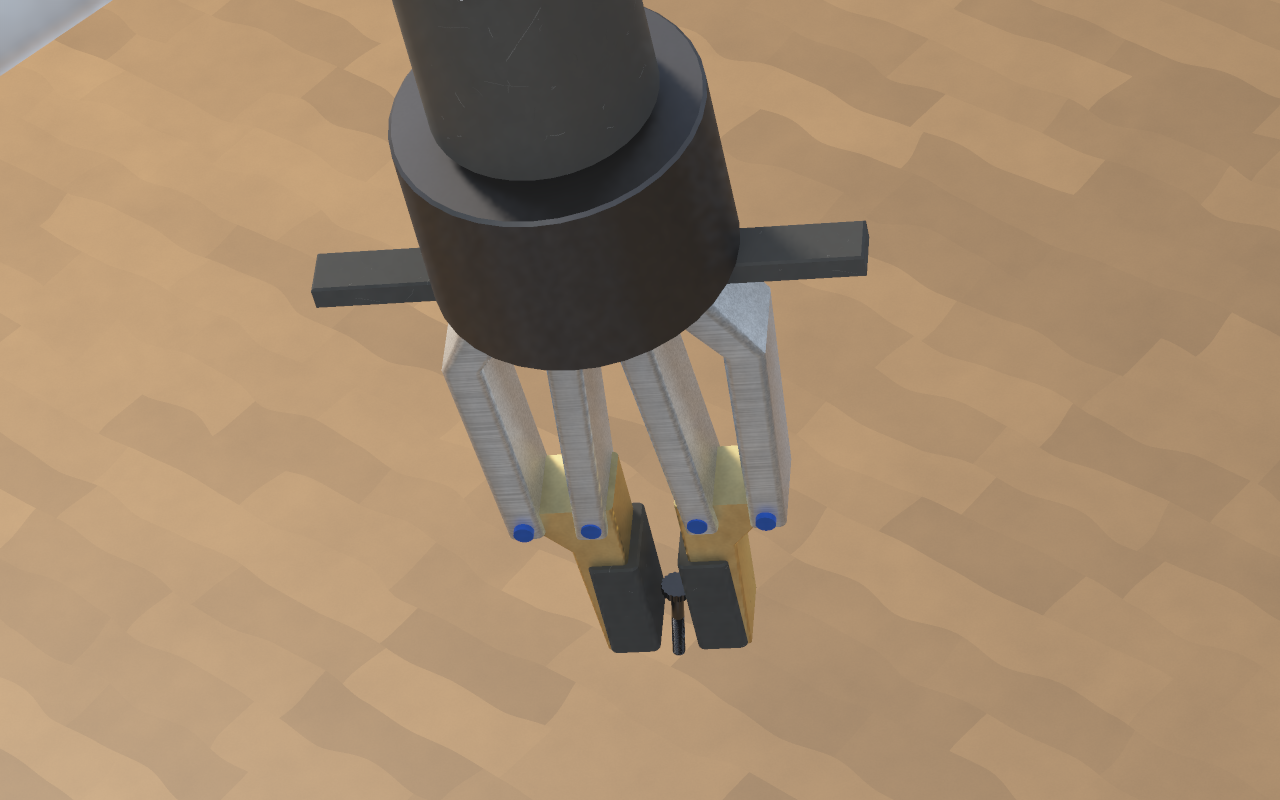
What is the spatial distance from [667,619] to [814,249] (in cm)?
119.1

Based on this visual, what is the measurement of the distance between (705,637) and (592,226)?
15.8cm

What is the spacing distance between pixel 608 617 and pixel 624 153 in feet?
0.509

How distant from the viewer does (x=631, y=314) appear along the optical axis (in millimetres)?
882

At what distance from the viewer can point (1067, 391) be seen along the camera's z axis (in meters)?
2.155

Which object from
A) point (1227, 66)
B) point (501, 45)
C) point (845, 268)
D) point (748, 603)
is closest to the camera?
point (501, 45)

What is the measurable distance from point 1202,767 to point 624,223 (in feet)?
3.783

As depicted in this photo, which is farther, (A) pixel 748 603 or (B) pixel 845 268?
(A) pixel 748 603

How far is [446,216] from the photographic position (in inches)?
34.15

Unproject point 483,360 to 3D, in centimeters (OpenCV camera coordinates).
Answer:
(-3.3, -0.8, 92.5)

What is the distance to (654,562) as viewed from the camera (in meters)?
0.995

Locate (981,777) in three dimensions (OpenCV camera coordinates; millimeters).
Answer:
(153, 169, 1987)

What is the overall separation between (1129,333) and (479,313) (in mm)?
1318

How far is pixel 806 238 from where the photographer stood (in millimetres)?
905

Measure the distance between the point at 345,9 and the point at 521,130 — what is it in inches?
63.74

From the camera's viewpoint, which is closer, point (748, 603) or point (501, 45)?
point (501, 45)

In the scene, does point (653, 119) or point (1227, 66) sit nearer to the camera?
point (653, 119)

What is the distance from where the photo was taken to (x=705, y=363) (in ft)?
7.244

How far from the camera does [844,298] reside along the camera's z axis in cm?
222.6

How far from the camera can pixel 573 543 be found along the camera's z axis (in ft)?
3.189

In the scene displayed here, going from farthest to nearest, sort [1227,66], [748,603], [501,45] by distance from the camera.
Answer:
1. [1227,66]
2. [748,603]
3. [501,45]

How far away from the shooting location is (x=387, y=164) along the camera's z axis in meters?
2.356

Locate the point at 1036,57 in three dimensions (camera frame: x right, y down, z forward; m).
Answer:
(0.209, -0.181, 2.337)
